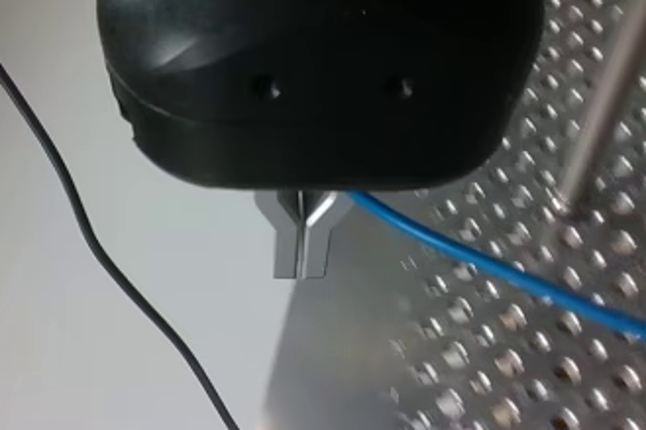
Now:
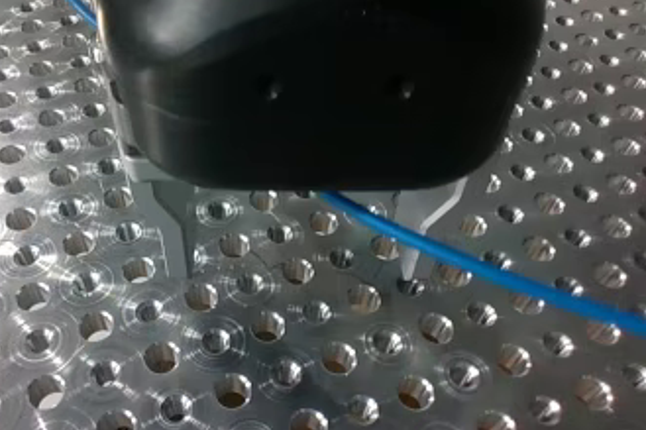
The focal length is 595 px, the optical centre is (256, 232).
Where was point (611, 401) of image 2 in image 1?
out of view
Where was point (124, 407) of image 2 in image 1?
out of view
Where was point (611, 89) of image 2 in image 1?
out of view
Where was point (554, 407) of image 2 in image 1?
out of view
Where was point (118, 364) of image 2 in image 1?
out of view
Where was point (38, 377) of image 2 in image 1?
out of view
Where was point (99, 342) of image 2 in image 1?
out of view
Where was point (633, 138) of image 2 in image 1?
out of view
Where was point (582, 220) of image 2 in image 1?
out of view
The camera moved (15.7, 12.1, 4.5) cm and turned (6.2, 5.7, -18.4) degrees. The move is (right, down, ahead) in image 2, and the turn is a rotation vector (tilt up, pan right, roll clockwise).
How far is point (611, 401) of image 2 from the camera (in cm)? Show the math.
Match in image 1: out of view, so can't triangulate
Estimated depth ≈ 14.8 cm
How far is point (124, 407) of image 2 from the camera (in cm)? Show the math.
Match in image 1: out of view, so can't triangulate
Estimated depth ≈ 14.4 cm
